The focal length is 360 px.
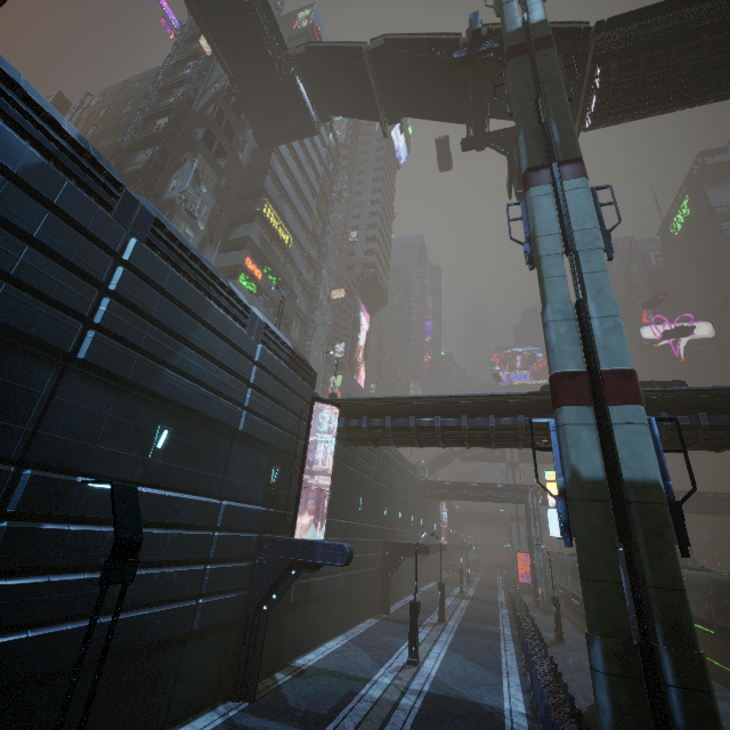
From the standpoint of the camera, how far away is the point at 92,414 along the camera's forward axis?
8.53 m

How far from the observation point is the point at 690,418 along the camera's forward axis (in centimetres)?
1571

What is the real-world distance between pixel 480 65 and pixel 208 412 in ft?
82.0

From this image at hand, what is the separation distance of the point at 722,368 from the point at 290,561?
97.5 metres

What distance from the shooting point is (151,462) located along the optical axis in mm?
9922

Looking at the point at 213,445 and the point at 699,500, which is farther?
the point at 699,500

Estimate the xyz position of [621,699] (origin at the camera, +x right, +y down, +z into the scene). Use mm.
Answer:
(5429, 7097, 7738)

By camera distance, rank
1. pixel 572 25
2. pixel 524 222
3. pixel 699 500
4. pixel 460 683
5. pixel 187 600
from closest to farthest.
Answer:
pixel 187 600
pixel 524 222
pixel 460 683
pixel 572 25
pixel 699 500

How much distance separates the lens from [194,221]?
88.1 feet

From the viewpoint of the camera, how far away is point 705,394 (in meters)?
16.0

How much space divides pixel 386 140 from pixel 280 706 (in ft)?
280

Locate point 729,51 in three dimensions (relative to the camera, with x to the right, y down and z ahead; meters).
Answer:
(17.80, -15.29, 17.83)

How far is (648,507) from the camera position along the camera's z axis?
8.97 meters

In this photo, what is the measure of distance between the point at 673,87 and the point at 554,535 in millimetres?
23999

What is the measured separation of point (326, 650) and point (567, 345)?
17.9 m

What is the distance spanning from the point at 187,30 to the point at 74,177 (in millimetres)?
40342

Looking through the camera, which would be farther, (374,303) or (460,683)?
(374,303)

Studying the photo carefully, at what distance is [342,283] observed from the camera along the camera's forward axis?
6188 centimetres

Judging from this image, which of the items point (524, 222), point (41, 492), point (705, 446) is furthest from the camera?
point (705, 446)

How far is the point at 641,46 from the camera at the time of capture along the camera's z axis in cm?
1877

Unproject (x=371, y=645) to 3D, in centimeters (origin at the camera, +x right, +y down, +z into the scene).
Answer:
(33, 1488, 1939)

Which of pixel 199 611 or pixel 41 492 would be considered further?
pixel 199 611

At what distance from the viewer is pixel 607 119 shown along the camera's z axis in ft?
68.9
